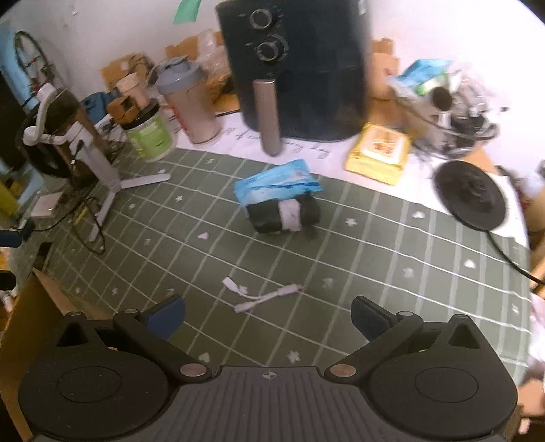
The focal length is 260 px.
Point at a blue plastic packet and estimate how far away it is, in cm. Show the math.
Position in the image: (284, 181)
Endpoints: (235, 194), (311, 174)
Size in the image = √((311 − 235)² + (194 − 174)²) = 79 px
Actual size ≈ 12.5 cm
Distance = focal length × actual size / size in the image = 260 × 12.5 / 79 = 41.1 cm
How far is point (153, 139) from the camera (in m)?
0.470
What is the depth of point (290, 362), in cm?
26.5
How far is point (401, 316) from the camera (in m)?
0.090
